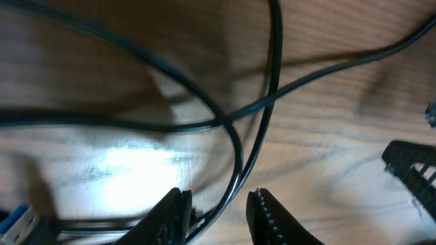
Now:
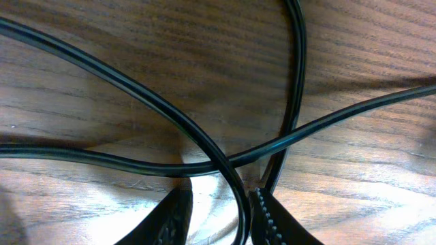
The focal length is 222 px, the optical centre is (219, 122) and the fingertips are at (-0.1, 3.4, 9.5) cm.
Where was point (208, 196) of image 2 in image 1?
[203, 151]
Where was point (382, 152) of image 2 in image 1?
[332, 110]
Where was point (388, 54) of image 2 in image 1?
[336, 34]
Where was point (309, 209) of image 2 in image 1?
[280, 157]
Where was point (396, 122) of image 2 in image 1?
[342, 85]
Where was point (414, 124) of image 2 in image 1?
[354, 87]
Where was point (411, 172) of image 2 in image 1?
[352, 124]
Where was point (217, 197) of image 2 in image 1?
[210, 151]
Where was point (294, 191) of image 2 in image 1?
[269, 143]
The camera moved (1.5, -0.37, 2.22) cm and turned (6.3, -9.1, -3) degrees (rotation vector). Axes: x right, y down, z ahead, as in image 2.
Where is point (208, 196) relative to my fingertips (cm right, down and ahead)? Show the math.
Same point in image 1: (203, 151)
Lens distortion: small
Without the rotation = (203, 151) rotated by (-6.3, 9.1, 3) degrees = (236, 176)
Disparity in x = 236 − 208 = 28 px
Pixels from centre = 236 − 219 = 17 px
Depth = (focal length × move right − pixels from centre × move ahead) ÷ disparity = (222 × 1.5 − 17 × 2.22) ÷ 28 = (333 − 37.74) ÷ 28 = 295.26 ÷ 28 = 10.5 cm
Right of the camera = (x − centre x) × depth ÷ focal length = (208 − 219) × 10.5 ÷ 222 = -0.5 cm
Down from the camera = (y − centre y) × depth ÷ focal length = (196 − 122) × 10.5 ÷ 222 = 3.5 cm
Offset = (right, down, depth) − fingertips = (-0.5, 3.5, 10.5) − (-0.1, 3.4, 9.5) = (-0.4, 0.1, 1.0) cm
Would closing now pinch that exact spot? maybe
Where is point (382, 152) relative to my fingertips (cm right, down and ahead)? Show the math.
Same point in image 1: (332, 110)
Lens distortion: small, but the parallax is too slight for a reliable depth
Depth by eye ≈ 11.1 cm
Right of the camera ≈ 8.3 cm
Down from the camera ≈ 1.5 cm
Offset = (right, down, depth) − fingertips = (8.3, 1.5, 11.1) − (-0.1, 3.4, 9.5) = (8.4, -1.9, 1.6) cm
Would closing now pinch that exact spot? no
